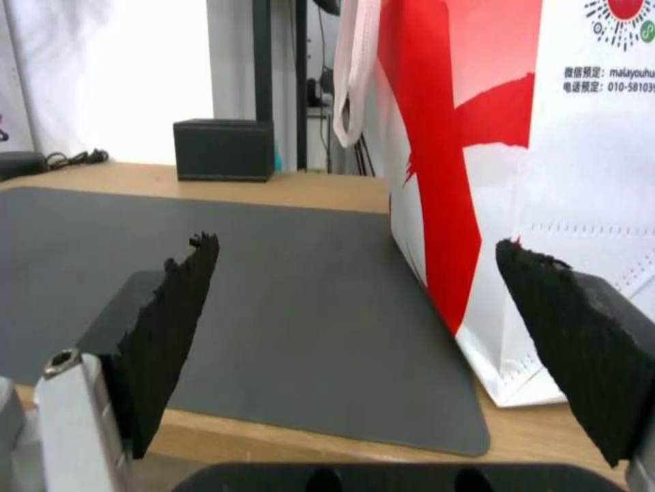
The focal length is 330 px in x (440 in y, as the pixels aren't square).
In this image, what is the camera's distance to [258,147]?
0.723 metres

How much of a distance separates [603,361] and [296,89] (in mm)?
1488

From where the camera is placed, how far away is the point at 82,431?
6.1 centimetres

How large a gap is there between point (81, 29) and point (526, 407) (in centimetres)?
110.8

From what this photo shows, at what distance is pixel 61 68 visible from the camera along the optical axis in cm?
87.9

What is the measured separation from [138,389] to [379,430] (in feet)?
0.522

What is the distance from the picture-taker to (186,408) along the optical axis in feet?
0.722

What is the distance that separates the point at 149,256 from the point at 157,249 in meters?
0.017

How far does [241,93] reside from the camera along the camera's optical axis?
3.263ft

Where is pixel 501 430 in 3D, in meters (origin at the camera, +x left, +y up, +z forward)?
(-0.109, -0.087, 0.205)

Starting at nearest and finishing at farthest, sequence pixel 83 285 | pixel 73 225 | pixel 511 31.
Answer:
pixel 511 31, pixel 83 285, pixel 73 225

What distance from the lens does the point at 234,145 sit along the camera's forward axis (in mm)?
721

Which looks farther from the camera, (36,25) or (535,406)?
(36,25)

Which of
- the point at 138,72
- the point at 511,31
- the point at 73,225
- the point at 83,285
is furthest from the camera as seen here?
the point at 138,72

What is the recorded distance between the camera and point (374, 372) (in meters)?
0.248

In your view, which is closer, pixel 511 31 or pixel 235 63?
pixel 511 31

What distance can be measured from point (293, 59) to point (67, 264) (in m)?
1.217

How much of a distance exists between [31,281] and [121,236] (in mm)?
117

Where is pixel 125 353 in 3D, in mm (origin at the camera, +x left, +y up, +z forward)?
(47, -19, 76)

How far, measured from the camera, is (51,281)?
1.200ft

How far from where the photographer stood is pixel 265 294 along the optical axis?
34.0cm

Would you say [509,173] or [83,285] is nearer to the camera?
[509,173]

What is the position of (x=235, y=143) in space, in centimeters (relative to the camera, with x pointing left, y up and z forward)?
(20.1, 16.4, 72.0)
